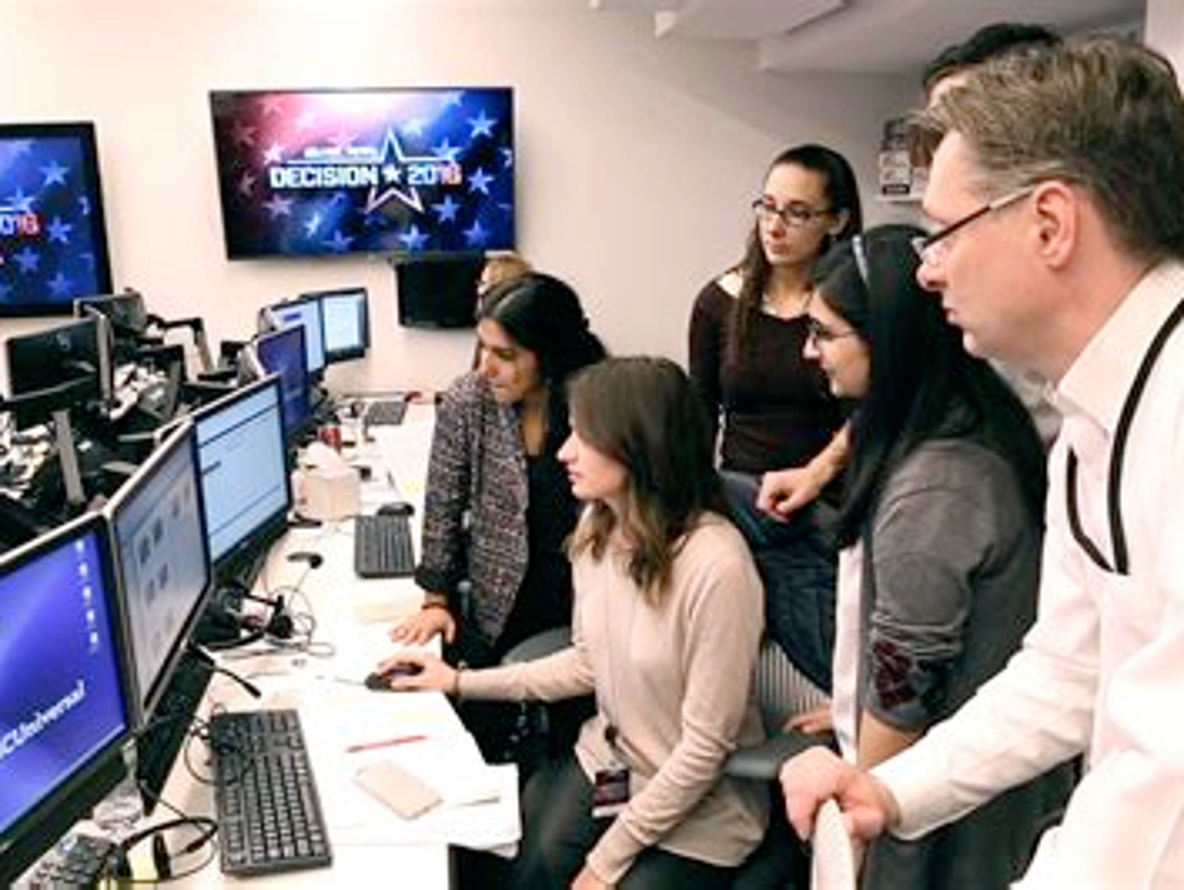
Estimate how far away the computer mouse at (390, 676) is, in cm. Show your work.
Edge pixels: (364, 685), (421, 670)
Physical span ≈ 10.7 cm
Apparent span = √((421 - 364)² + (685 - 670)²) = 59 px
Focal length ≈ 1150 px
Depth = focal length × physical span / apparent span = 1150 × 10.7 / 59 = 208.6 cm
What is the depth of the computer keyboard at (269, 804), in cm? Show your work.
Edge pixels: (258, 708), (279, 873)
Physical span ≈ 23.6 cm
Apparent span = √((279 - 258)² + (873 - 708)²) = 166 px
Depth = focal length × physical span / apparent span = 1150 × 23.6 / 166 = 163.5 cm
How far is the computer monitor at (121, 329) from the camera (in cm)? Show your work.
Edge pixels: (76, 314), (148, 314)
Physical span ≈ 28.8 cm
Apparent span = 148 - 76 = 72 px
Depth = focal length × physical span / apparent span = 1150 × 28.8 / 72 = 460.0 cm
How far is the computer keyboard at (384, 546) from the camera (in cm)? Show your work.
Edge pixels: (384, 513), (384, 579)
Physical span ≈ 16.4 cm
Apparent span = 579 - 513 = 66 px
Depth = focal length × physical span / apparent span = 1150 × 16.4 / 66 = 285.8 cm
